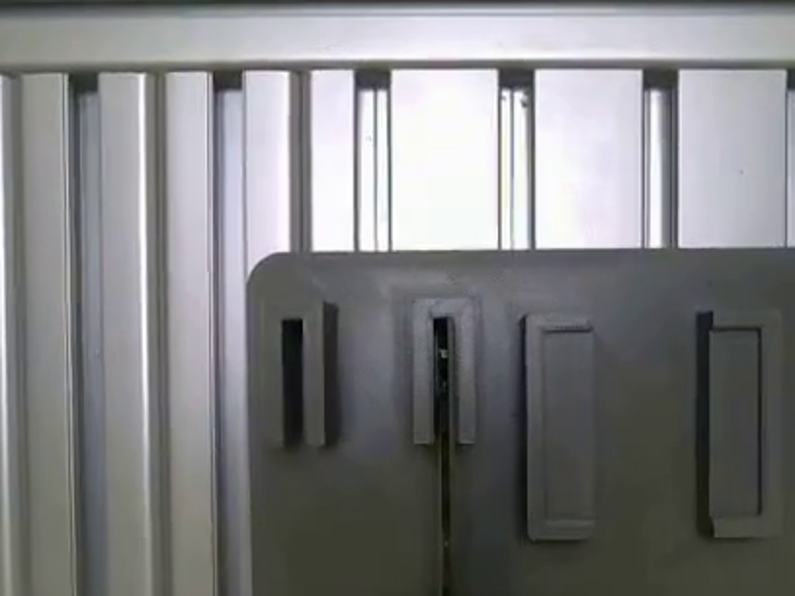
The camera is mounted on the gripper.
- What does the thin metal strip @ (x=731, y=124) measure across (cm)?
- My estimate is 2.9 centimeters.
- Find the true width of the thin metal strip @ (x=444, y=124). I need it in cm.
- Around 2.9 centimeters, I'd say.
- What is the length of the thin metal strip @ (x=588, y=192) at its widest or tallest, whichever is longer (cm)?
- About 4.9 centimeters, I think.
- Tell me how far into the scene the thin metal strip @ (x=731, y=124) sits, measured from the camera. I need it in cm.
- Maybe 21.2 centimeters.
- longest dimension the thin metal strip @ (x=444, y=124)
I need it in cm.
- I'd guess 4.9 centimeters.
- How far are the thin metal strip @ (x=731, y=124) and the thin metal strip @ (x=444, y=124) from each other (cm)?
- Just about 8.0 centimeters.
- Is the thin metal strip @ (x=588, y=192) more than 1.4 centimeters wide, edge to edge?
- Yep.
